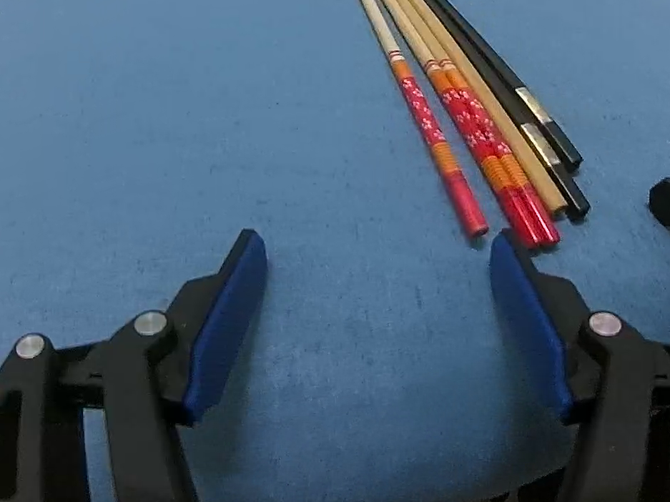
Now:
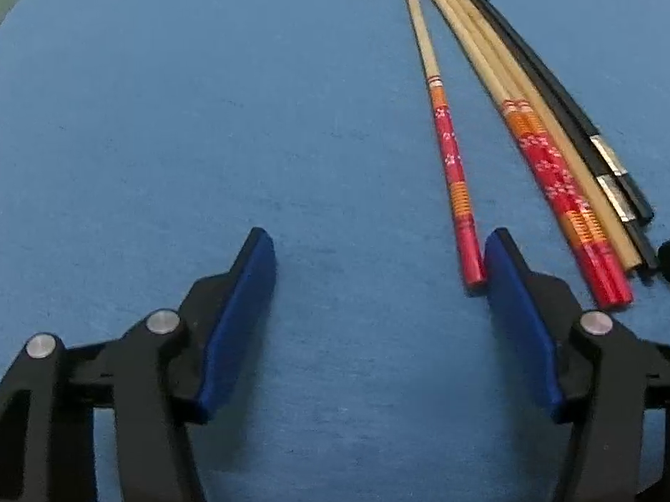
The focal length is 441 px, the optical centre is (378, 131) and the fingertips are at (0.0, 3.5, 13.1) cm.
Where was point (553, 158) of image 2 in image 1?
[474, 109]
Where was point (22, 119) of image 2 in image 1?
out of view
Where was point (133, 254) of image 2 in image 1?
[118, 248]
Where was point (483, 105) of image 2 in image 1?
[409, 67]
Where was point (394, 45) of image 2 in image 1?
[353, 28]
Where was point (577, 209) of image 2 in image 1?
[497, 154]
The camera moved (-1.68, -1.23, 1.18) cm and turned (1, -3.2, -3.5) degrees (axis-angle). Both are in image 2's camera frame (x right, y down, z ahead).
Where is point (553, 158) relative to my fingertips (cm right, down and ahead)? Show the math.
In image 1: (474, 109)
Lens distortion: too large to triangulate
Depth ≈ 14.9 cm
Right of the camera ≈ 6.2 cm
Down from the camera ≈ 1.0 cm
Offset = (right, down, depth) - fingertips = (6.2, 1.0, 14.9) - (0.0, 3.5, 13.1) = (6.2, -2.5, 1.8) cm
If I closed now, would that point be between the fingertips? no
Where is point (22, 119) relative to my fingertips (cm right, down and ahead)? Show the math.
In image 1: out of view, so can't triangulate
Depth ≈ 15.7 cm
Right of the camera ≈ -16.8 cm
Down from the camera ≈ -0.5 cm
Offset = (right, down, depth) - fingertips = (-16.8, -0.5, 15.7) - (0.0, 3.5, 13.1) = (-16.8, -4.0, 2.6) cm
If I closed now, would that point be between the fingertips? no
